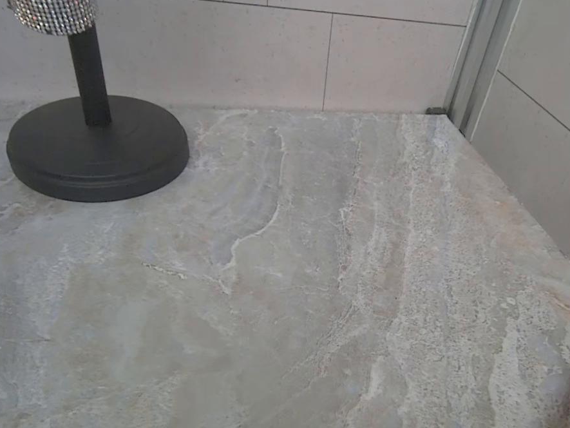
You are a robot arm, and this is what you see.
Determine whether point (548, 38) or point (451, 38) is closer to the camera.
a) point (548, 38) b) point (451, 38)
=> a) point (548, 38)
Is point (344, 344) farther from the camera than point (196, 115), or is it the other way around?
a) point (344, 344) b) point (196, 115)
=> b) point (196, 115)
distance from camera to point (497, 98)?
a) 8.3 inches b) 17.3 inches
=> b) 17.3 inches
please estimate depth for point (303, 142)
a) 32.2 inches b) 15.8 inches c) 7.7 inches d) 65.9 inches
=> b) 15.8 inches
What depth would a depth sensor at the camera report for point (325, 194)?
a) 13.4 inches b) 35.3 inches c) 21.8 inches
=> a) 13.4 inches
